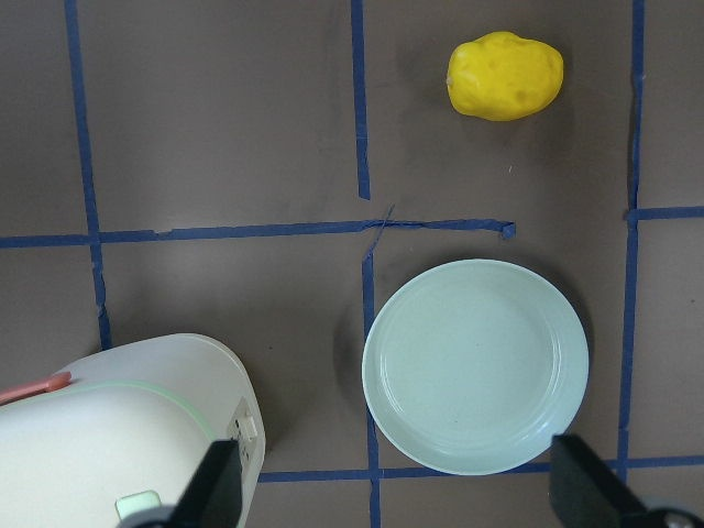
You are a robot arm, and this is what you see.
* **the spot at pixel x=620, y=339 distance from viewpoint:** 47 cm
* **camera range to the spot at pixel x=385, y=190:** 45 cm
* **direct distance the spot at pixel x=385, y=190–the spot at pixel x=638, y=380:** 30 cm
* **estimated depth of the spot at pixel x=72, y=289:** 47 cm
* **the spot at pixel x=638, y=380 depth value:** 47 cm
